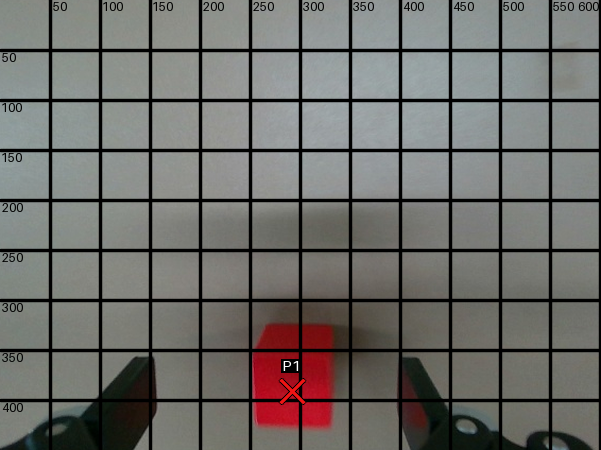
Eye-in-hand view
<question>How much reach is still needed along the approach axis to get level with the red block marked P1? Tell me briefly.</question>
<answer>Estimated 76 millimeters.</answer>
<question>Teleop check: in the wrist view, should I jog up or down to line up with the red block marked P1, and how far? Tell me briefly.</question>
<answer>Should be 51 millimeters down.</answer>
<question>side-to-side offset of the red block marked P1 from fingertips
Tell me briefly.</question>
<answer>From here, 3 millimeters to the right.</answer>
